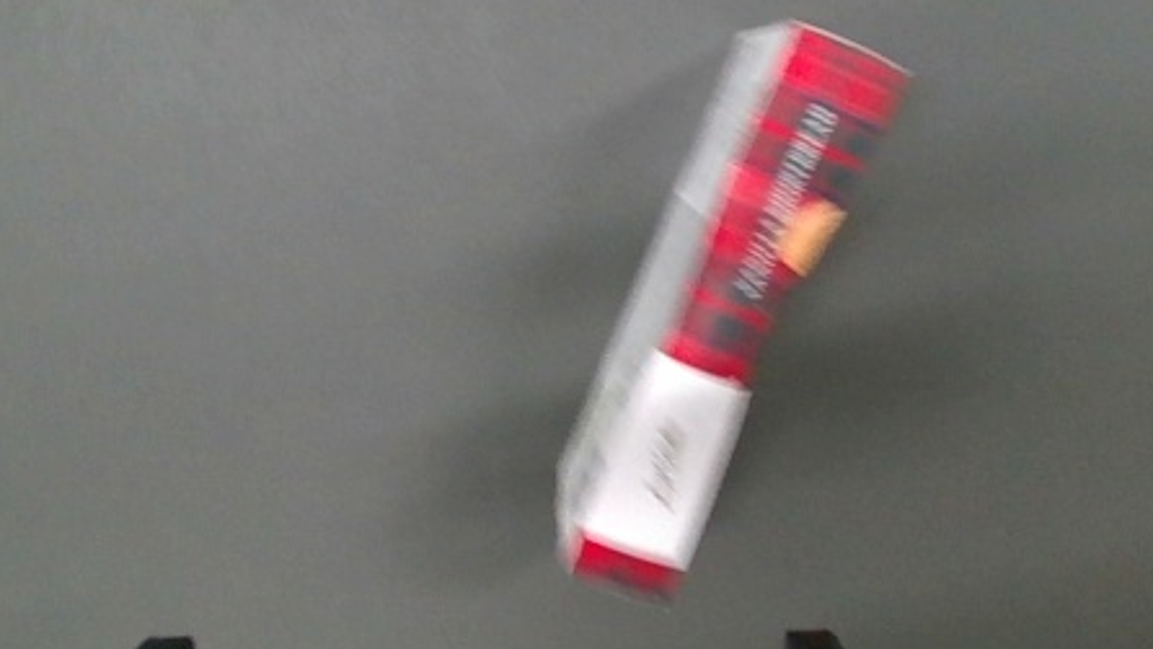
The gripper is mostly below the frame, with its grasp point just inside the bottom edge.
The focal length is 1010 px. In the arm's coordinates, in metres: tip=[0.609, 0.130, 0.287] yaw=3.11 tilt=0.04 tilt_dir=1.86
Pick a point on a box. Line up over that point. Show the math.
Box: at (732, 319)
Where the gripper would land: (517, 303)
Offset right in the image ≈ 0.077 m
Offset up in the image ≈ 0.012 m
Image right, in the arm's axes = (cos(yaw), sin(yaw)) = (cos(3.11), sin(3.11)) = (-1.000, 0.032)
Image up, in the arm's axes = (-sin(yaw), cos(yaw)) = (-0.032, -1.000)
Move = offset right * image right + offset up * image up = 0.077 * (-1.000, 0.032) + 0.012 * (-0.032, -1.000) = (-0.077, -0.010) m
Goal = tip + move = (0.609, 0.130) + (-0.077, -0.010) = (0.532, 0.120) m
Distance to move = sqrt((-0.077)^2 + (-0.010)^2) = 0.078 m
Lined up already (within 0.02 m)? 0.078 >= 0.02, so no
